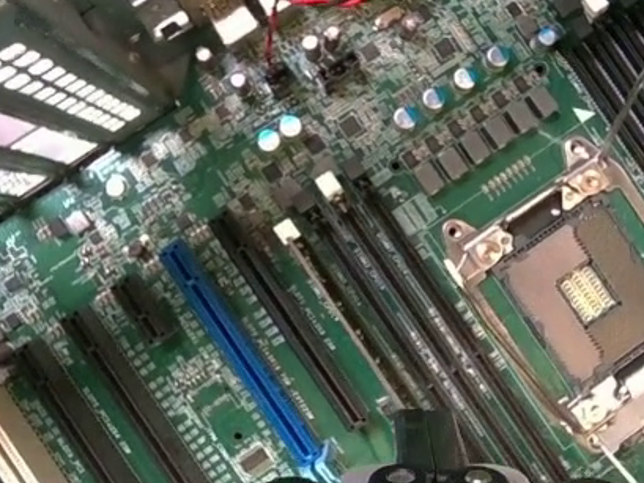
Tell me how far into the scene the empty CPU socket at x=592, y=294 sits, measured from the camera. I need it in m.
0.226 metres.
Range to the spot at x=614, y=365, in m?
0.224 metres.
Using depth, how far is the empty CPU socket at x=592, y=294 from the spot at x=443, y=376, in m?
0.064 metres.
